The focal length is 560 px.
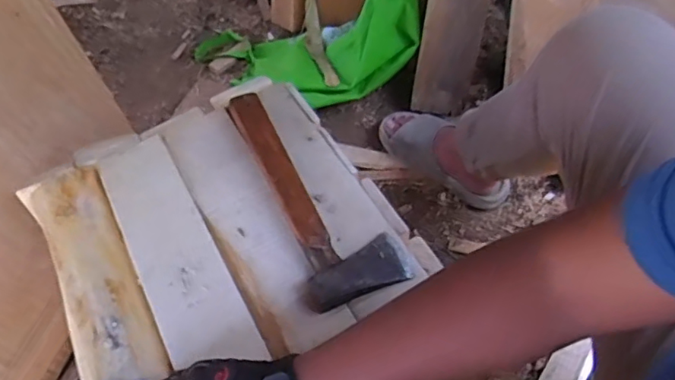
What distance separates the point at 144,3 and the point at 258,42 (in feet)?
1.380

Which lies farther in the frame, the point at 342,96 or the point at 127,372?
the point at 342,96

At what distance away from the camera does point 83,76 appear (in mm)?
854

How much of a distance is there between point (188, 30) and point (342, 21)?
405 mm

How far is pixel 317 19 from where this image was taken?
132.1 centimetres

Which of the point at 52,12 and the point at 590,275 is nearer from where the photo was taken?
the point at 590,275

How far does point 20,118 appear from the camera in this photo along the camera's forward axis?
769 mm

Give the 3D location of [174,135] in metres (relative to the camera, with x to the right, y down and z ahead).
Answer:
(-0.215, -0.072, 0.743)

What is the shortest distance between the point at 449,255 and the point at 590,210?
62.8cm

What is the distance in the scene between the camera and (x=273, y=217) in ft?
2.124

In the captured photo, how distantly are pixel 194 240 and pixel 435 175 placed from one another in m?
0.599

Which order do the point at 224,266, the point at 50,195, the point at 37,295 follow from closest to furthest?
the point at 224,266
the point at 50,195
the point at 37,295

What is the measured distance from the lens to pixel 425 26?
3.688 ft

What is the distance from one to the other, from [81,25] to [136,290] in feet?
3.832

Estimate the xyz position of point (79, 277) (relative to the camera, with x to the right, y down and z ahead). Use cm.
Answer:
(-29.0, 9.8, 63.2)

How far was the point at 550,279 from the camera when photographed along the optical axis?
0.415 m

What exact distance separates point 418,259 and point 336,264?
0.300 feet

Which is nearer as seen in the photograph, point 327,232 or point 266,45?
point 327,232

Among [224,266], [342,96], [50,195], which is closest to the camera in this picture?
[224,266]

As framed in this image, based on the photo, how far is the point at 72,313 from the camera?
0.611 m

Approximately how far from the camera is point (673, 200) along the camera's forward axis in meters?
0.349

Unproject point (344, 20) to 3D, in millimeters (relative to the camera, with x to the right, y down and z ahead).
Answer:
(17, -408, 1355)

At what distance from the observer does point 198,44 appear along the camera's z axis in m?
1.454
